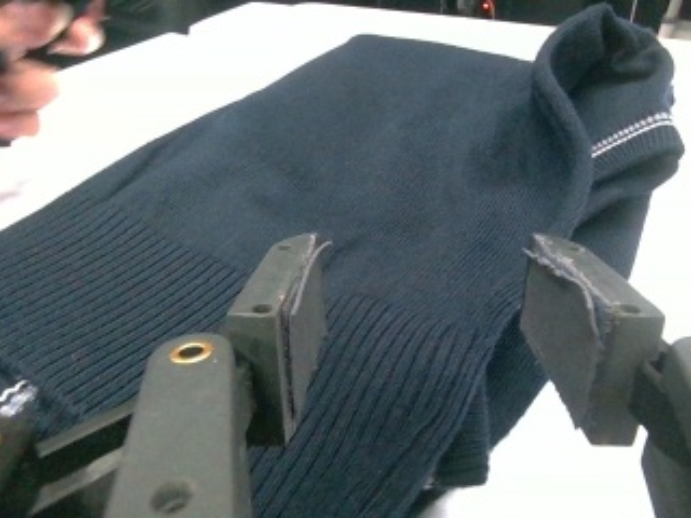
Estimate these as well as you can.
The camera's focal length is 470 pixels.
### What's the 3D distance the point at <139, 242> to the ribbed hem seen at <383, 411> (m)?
0.133

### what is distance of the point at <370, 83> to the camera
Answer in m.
0.302

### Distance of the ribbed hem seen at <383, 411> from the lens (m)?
0.128

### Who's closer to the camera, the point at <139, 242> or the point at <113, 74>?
point at <139, 242>

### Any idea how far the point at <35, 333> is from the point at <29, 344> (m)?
0.004

